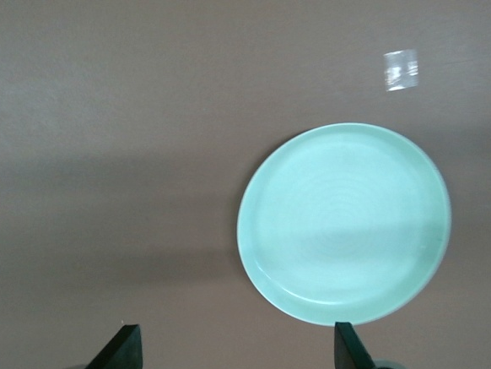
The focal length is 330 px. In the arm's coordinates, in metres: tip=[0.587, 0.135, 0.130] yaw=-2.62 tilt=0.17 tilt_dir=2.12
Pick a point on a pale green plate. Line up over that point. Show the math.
Pale green plate: pixel (344, 224)
Where the gripper would land: (247, 235)
Error right in the image ≈ 0.089 m
Error up in the image ≈ 0.006 m
Image right, in the arm's axes = (cos(yaw), sin(yaw)) = (cos(-2.62), sin(-2.62)) = (-0.867, -0.498)
Image up, in the arm's axes = (-sin(yaw), cos(yaw)) = (0.498, -0.867)
Move = error right · image right + error up · image up = 0.089 · (-0.867, -0.498) + 0.006 · (0.498, -0.867) = (-0.074, -0.050) m
Target = tip + move = (0.587, 0.135) + (-0.074, -0.050) = (0.513, 0.085) m
Length of the move = √((-0.074)² + (-0.050)²) = 0.089 m
Lined up already (within 0.02 m)? 0.089 ≥ 0.02, so no
